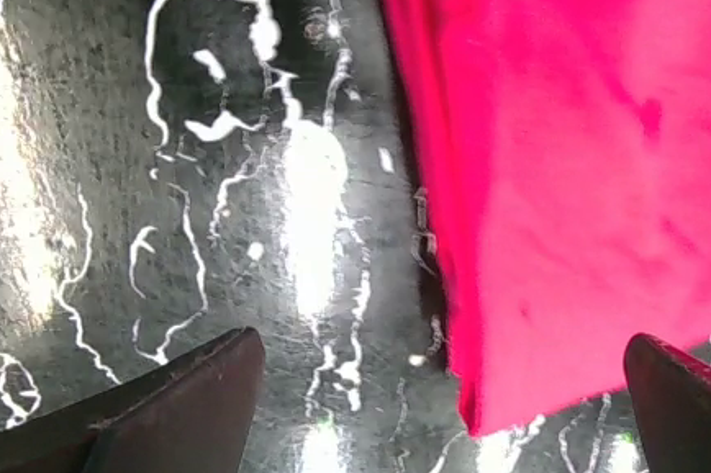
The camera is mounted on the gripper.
> What's the approach distance from the fingertips to the pink cloth located at (629, 43)? (in centimeters) Format: JSON
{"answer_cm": 11.7}
> On which side, left or right, of the fingers is the pink cloth located at (629, 43)? Format: JSON
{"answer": "right"}
